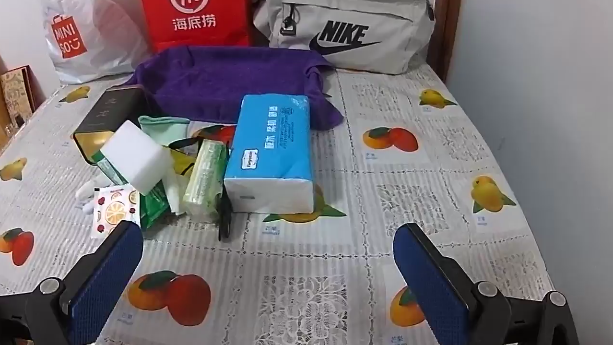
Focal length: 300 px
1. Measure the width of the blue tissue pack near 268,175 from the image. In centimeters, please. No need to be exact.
8 centimeters
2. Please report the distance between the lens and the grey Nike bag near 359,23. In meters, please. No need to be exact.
0.52 meters
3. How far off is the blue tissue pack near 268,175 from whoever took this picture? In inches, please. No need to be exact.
11 inches
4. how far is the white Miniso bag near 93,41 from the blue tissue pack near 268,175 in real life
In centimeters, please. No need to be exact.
50 centimeters
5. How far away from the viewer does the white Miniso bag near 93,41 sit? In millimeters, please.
519 millimeters
